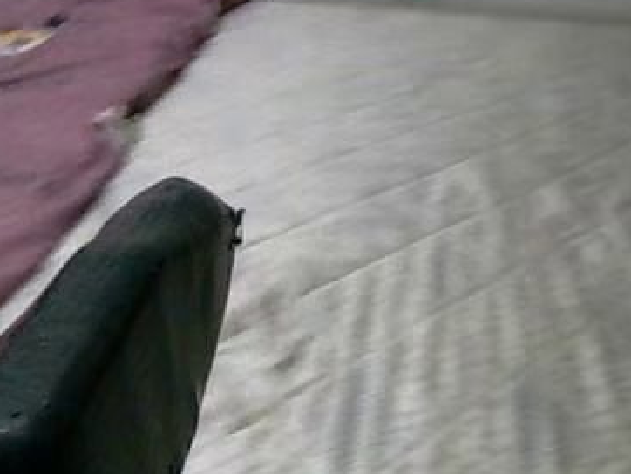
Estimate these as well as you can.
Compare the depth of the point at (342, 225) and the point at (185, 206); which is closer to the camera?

The point at (185, 206)

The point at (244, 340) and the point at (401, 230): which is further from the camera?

The point at (401, 230)

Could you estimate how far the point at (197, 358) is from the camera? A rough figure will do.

Around 91 millimeters

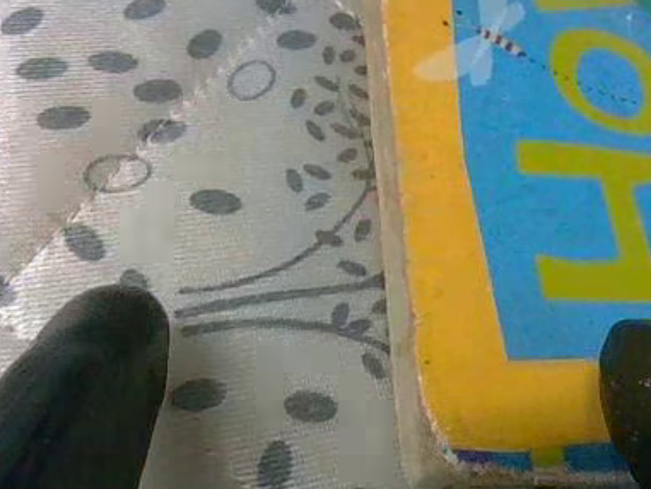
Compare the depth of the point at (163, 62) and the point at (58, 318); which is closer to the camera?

The point at (58, 318)

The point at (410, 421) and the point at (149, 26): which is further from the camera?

The point at (149, 26)

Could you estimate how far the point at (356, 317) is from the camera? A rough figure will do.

Around 115 millimeters

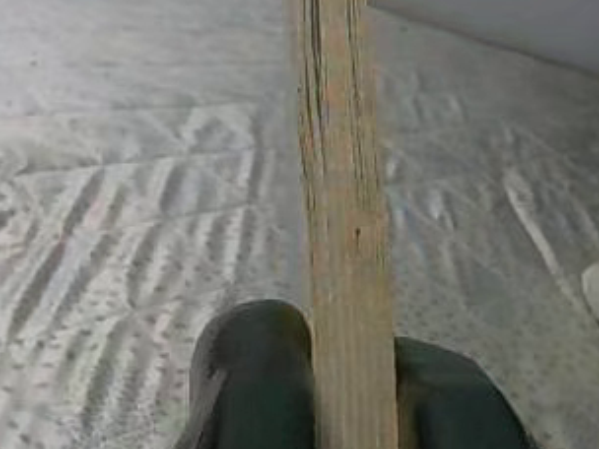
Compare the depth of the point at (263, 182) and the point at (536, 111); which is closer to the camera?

The point at (263, 182)

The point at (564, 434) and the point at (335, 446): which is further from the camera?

The point at (564, 434)

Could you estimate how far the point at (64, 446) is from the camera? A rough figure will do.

Around 480 millimeters

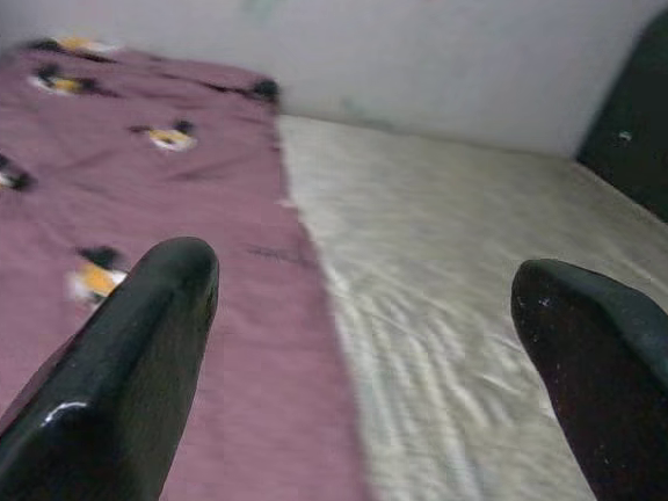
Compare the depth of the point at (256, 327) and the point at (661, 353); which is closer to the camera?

The point at (661, 353)

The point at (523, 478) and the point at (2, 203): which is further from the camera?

The point at (2, 203)

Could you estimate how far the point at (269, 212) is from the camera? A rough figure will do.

Around 814 millimeters

